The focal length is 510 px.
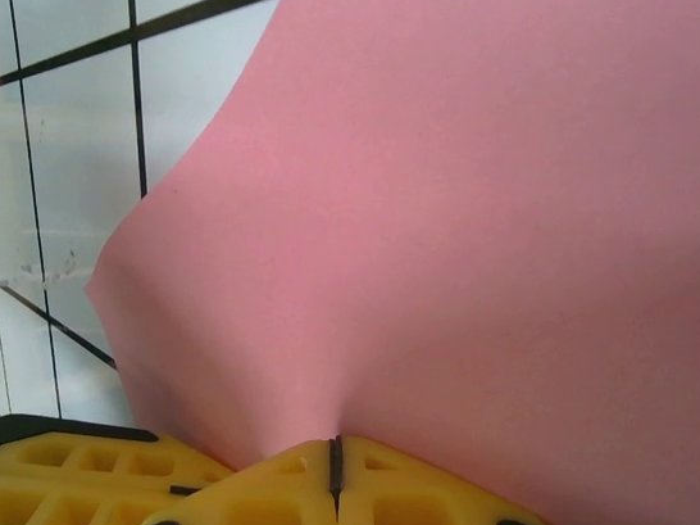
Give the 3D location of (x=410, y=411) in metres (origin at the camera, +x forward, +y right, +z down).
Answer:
(0.083, 0.010, 0.024)

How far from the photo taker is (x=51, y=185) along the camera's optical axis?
0.187m

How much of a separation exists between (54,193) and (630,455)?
0.199 meters

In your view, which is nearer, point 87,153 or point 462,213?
point 462,213

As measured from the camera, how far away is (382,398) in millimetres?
87

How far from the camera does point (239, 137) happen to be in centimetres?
10.5

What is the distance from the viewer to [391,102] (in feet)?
0.256

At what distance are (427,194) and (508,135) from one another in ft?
0.046

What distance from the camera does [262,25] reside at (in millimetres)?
96

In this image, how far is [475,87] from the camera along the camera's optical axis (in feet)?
0.227

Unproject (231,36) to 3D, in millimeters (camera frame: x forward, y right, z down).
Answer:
(102, -24, -45)

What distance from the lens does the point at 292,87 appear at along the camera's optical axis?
3.63 inches

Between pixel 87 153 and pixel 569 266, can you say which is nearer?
pixel 569 266

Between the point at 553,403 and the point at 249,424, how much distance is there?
0.237 ft

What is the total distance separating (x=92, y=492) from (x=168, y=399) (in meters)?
0.041

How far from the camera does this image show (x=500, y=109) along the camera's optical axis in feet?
0.220

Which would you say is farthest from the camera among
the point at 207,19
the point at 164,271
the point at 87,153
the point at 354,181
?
the point at 87,153

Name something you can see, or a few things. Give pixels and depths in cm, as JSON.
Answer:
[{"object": "sheet", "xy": [494, 199], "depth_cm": 6.9}]
